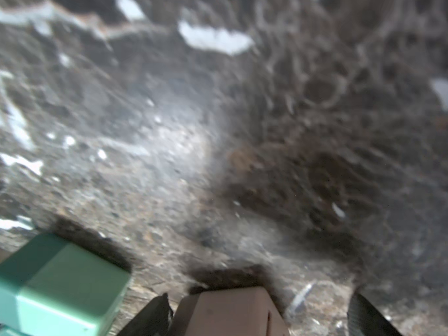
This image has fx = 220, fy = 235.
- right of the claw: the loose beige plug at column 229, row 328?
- No
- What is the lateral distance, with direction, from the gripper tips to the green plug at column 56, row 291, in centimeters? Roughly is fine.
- 8 centimeters to the left
